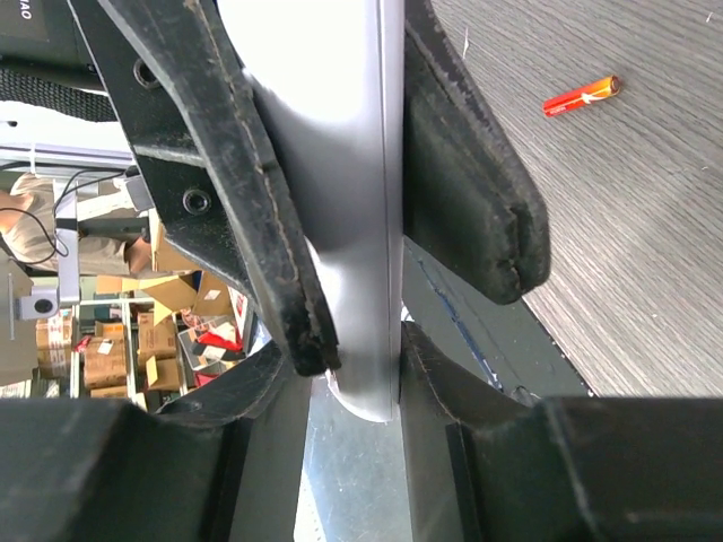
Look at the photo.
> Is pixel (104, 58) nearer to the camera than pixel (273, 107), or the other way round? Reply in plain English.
pixel (273, 107)
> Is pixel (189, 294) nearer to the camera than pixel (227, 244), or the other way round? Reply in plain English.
pixel (227, 244)
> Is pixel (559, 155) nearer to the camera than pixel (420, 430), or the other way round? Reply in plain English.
pixel (420, 430)
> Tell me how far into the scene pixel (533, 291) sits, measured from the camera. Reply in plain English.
About 29.1 centimeters.
